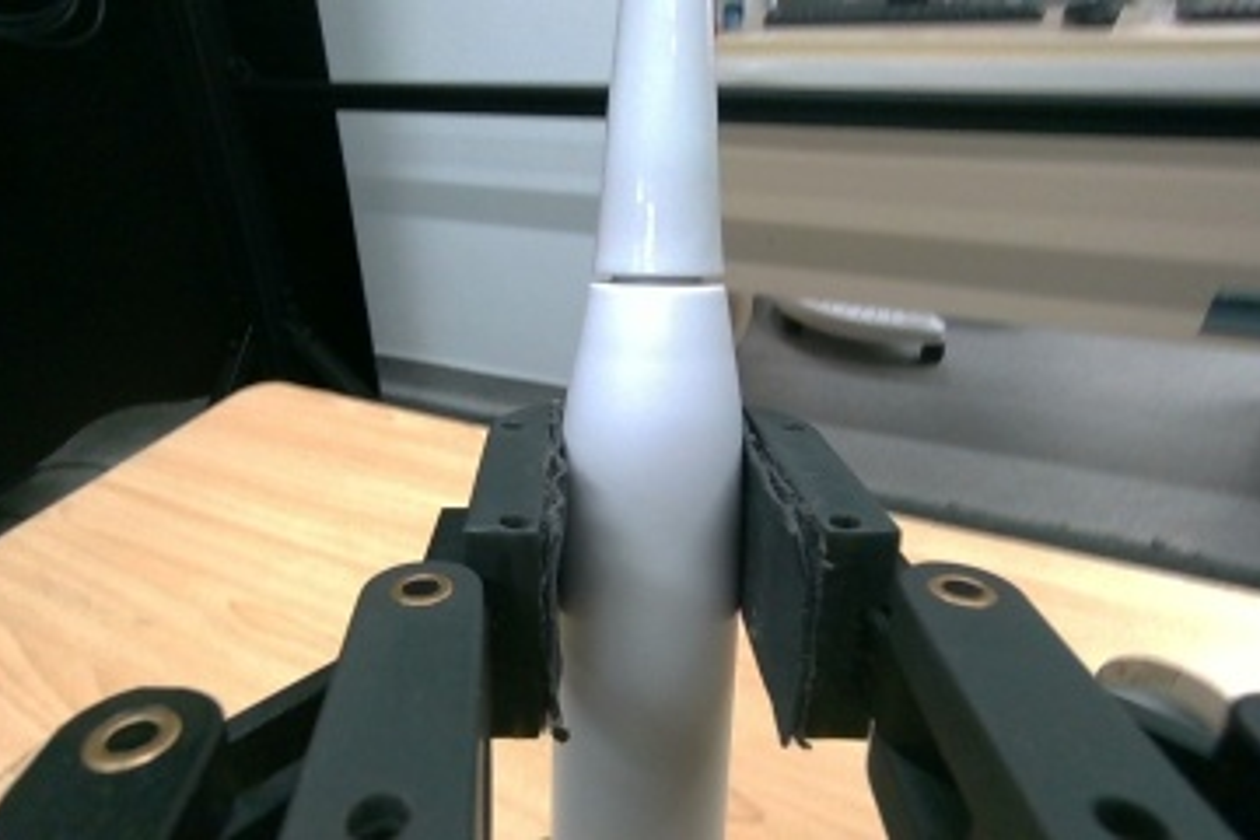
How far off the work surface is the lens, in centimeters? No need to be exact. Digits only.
25
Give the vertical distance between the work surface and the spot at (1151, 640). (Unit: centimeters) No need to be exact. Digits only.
0
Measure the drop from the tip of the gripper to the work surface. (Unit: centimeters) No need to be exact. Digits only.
19
